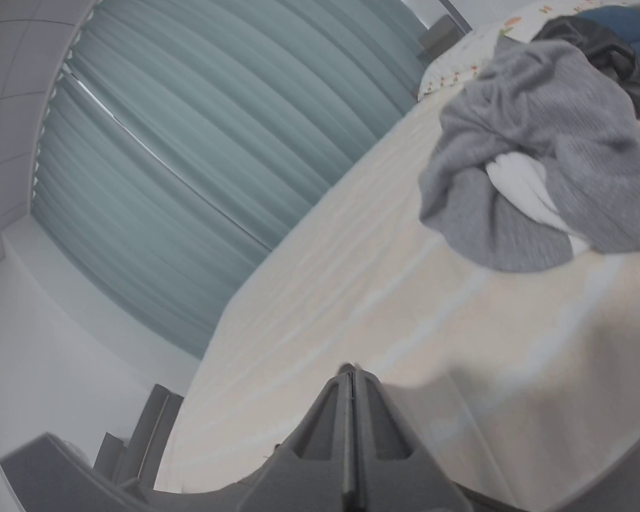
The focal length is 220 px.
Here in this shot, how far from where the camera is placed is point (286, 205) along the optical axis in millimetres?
1363

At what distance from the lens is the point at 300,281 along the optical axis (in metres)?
0.49

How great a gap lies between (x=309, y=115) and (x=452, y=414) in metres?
1.36

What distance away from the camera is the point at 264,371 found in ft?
1.15

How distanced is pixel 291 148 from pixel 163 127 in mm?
855

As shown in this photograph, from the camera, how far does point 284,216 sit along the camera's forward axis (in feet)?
4.58

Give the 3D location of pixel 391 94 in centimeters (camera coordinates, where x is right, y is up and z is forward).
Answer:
(39.2, 94.0, 106.0)

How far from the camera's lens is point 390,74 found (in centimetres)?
101.1

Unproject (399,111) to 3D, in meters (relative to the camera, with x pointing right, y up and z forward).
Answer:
(0.446, 0.857, 1.098)

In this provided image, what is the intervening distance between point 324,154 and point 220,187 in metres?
0.68

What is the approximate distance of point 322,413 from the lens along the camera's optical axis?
6.4cm

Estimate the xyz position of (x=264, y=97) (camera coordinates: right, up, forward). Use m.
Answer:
(-0.333, 0.888, 1.073)

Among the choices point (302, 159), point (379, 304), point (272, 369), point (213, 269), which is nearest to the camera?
point (379, 304)

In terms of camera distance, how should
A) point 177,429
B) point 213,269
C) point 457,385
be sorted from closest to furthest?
1. point 457,385
2. point 177,429
3. point 213,269

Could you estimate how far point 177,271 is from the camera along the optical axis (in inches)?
64.17

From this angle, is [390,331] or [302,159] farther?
[302,159]

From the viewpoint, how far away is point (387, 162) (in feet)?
1.82

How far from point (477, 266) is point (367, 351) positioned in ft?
0.42

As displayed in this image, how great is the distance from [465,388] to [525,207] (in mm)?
132

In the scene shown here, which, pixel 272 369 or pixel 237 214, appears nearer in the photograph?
pixel 272 369

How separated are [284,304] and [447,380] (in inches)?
15.56

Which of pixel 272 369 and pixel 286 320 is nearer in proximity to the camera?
pixel 272 369

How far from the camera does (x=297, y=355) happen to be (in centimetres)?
29.9
